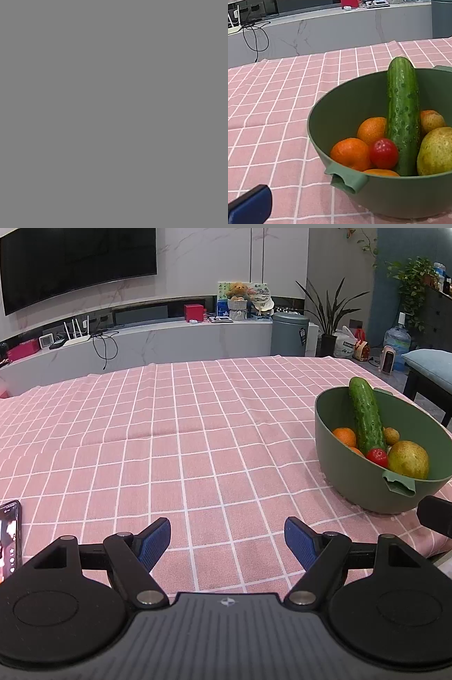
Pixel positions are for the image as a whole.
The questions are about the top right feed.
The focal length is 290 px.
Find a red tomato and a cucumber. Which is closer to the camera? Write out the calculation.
Red tomato: pixel (383, 154), depth ≈ 26.0 cm
Cucumber: pixel (402, 113), depth ≈ 29.4 cm
Depths: 26.0 < 29.4
Closer: red tomato
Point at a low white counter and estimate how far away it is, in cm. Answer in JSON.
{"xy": [312, 28], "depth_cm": 174.1}
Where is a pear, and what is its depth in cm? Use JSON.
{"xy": [446, 150], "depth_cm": 24.6}
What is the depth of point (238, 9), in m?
1.765
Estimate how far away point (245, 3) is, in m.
1.821
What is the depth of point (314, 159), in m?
0.347
